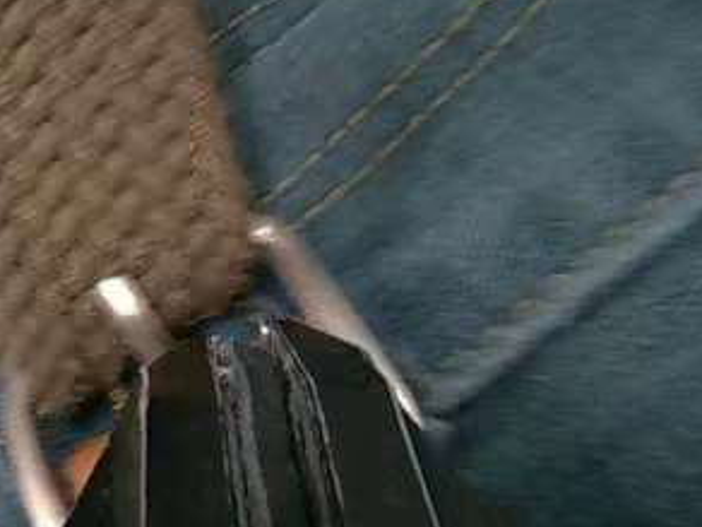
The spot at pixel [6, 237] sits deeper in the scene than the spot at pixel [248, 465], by 0.04 m.
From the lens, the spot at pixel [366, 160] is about 0.11 m away.
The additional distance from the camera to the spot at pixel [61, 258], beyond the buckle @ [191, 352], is 0.02 m.
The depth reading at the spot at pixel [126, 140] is 0.11 m.
